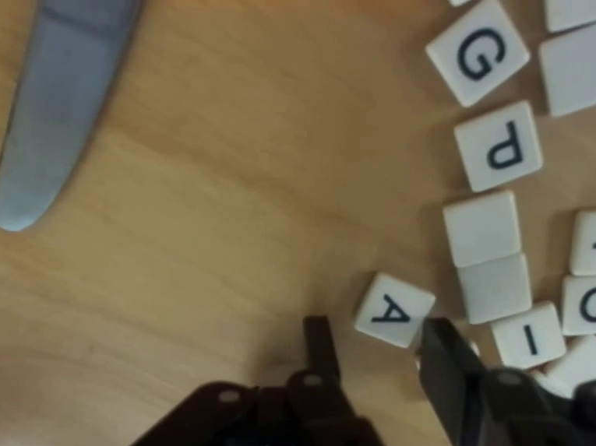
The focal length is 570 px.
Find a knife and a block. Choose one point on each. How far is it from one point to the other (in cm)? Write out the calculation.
Knife: at (80, 33), depth ~ 14.0 cm
Block: at (478, 53), depth ~ 13.8 cm
Offset in the image plane ~ 9.7 cm
Depth offset = 14.0 - 13.8 = 0.2 cm
Total distance = sqrt(offset in the image plane**2 + depth offset**2) = sqrt(9.7**2 + 0.2**2) = 9.7 cm
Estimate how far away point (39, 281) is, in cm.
17.1
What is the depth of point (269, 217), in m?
0.160
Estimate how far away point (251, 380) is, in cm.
18.1
